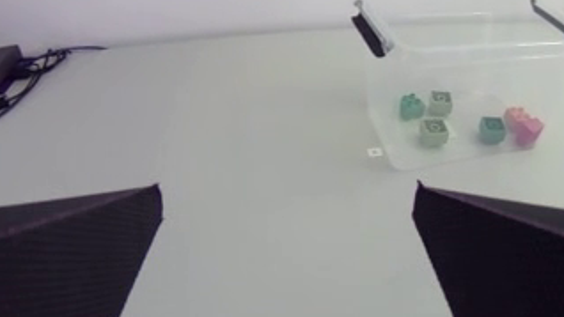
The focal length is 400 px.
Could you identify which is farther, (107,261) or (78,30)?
(78,30)

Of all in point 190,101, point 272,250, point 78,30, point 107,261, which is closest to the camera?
point 107,261

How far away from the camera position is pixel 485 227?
0.244 feet

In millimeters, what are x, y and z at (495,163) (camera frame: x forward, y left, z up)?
(476, -279, -16)

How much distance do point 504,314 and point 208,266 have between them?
35.9 centimetres

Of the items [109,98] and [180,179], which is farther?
[109,98]

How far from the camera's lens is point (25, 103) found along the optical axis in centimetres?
63.1

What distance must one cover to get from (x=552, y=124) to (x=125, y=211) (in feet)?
2.063

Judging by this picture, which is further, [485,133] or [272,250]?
[485,133]

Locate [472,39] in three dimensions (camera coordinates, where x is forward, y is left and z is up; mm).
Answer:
(525, -282, 166)

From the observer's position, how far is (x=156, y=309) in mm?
359

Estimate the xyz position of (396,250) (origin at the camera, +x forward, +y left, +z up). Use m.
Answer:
(0.398, -0.117, -0.098)

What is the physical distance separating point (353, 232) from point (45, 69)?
2.218 ft

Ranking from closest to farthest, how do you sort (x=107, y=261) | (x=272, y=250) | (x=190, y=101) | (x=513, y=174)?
(x=107, y=261), (x=272, y=250), (x=513, y=174), (x=190, y=101)

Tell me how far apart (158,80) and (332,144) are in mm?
333

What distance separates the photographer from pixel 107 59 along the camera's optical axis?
0.733 meters

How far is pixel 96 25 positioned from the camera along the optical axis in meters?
0.743

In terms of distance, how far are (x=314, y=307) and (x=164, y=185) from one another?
0.238 meters

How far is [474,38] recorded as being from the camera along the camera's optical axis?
0.523 meters

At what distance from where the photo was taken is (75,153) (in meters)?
0.529

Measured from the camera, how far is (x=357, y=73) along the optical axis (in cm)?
65.2

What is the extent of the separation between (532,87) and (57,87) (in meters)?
0.771

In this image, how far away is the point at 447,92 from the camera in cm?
39.9
